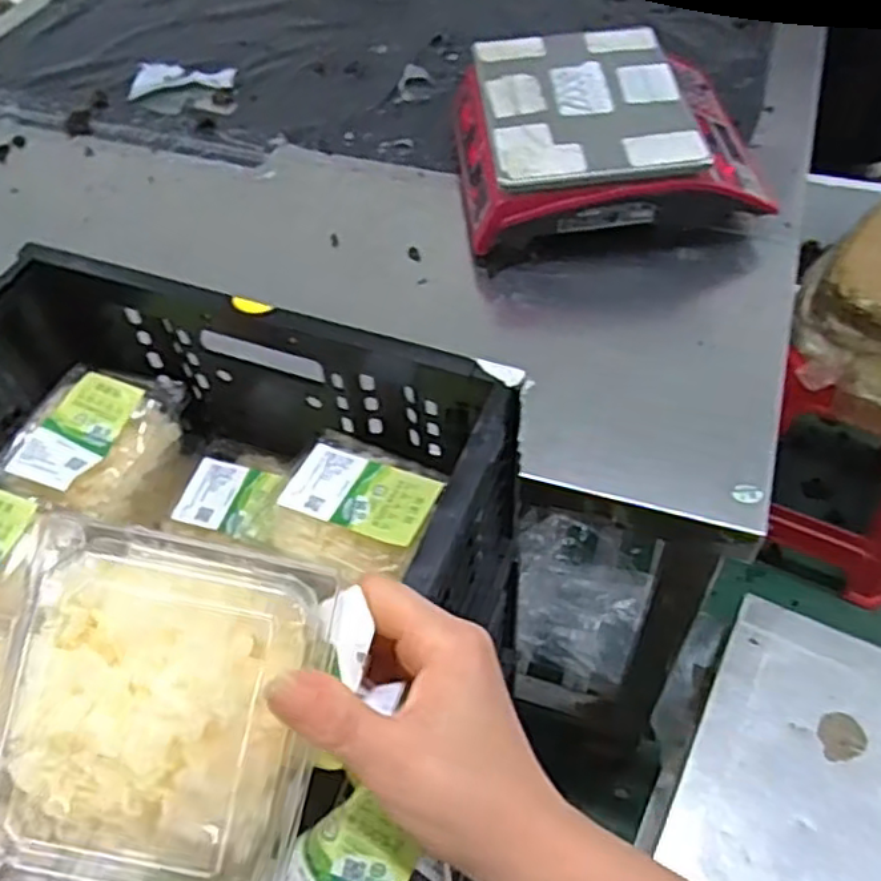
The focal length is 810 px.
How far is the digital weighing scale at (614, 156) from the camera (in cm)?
95.5
